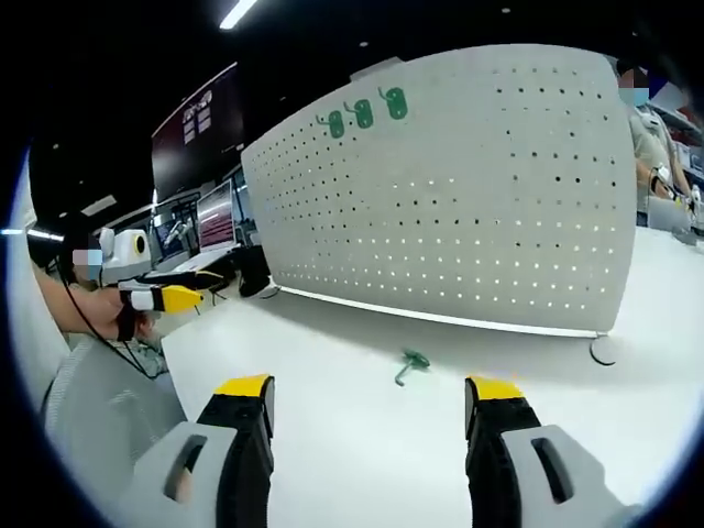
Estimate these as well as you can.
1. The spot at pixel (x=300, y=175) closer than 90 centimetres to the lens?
Yes
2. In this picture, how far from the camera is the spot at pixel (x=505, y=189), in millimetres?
214
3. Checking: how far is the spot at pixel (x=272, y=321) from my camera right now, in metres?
0.435
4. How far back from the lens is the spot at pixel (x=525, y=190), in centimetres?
20.1
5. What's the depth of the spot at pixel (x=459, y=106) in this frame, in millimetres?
199
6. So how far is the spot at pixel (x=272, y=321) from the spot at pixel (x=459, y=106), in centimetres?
47.5
